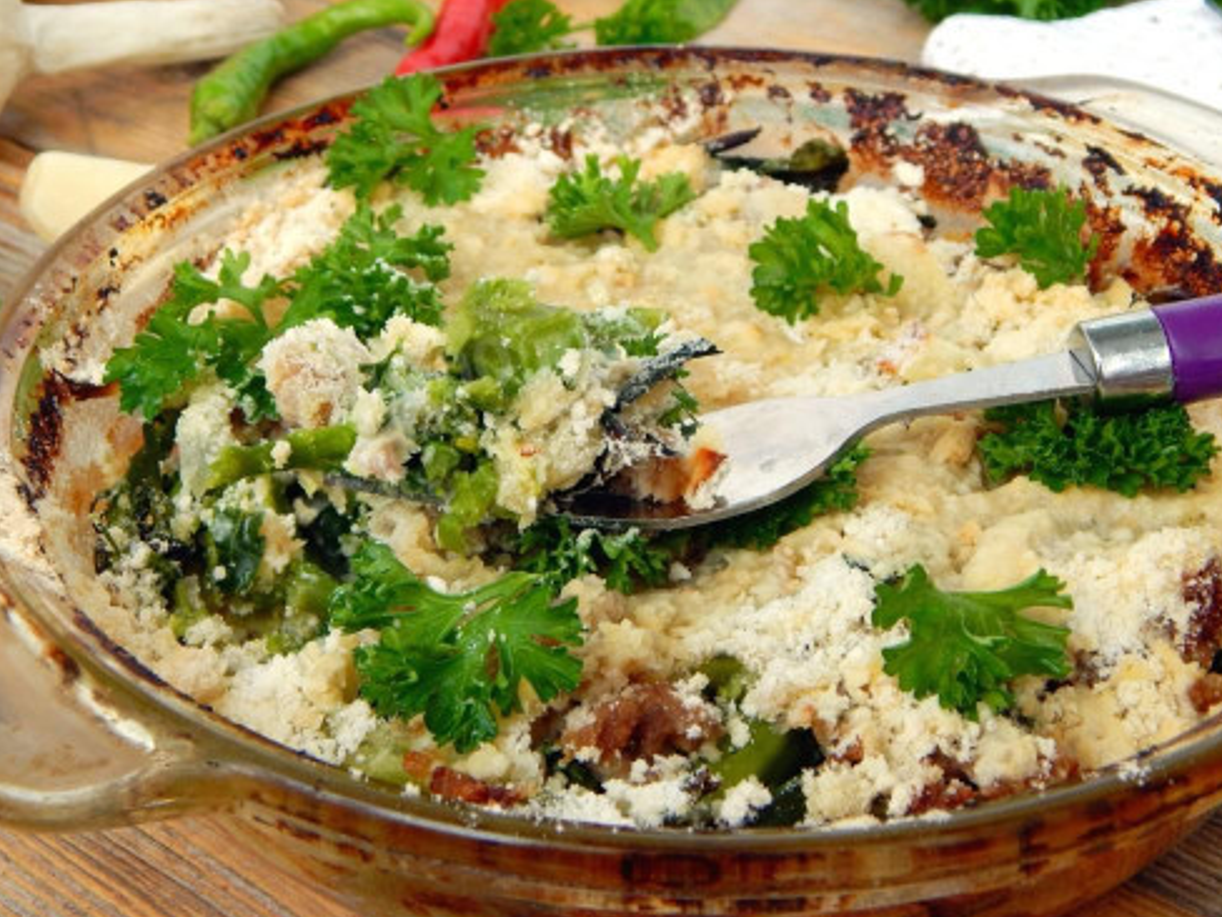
<question>checking depth order, the curly parsley sprig at pixel column 246, row 326 or the green chili pepper at pixel column 294, row 53 nearer the camera?</question>
<answer>curly parsley sprig</answer>
<question>At what distance from the camera does pixel column 176, row 226 appear? I need it in centimeters. Digits only.</question>
<answer>47.6</answer>
<question>What's the distance from my viewpoint to pixel column 707, row 432? I need it in centimeters. Digits only.</question>
<answer>43.5</answer>
<question>Depth estimate for the red chili pepper at pixel column 474, row 1, please. I need it in centimeters. Digits only.</question>
<answer>63.1</answer>
<question>Check whether the distance from the camera to pixel column 950, row 529 is below 80cm.</question>
<answer>Yes</answer>
<question>Range to pixel column 61, row 336? I need it in centimeters. Digits only.</question>
<answer>45.0</answer>
<question>How far apart are the curly parsley sprig at pixel column 246, row 326 and the red chili pepper at pixel column 474, row 1 in real space, point to point? I need it in centimeters. Digits only.</question>
<answer>19.7</answer>
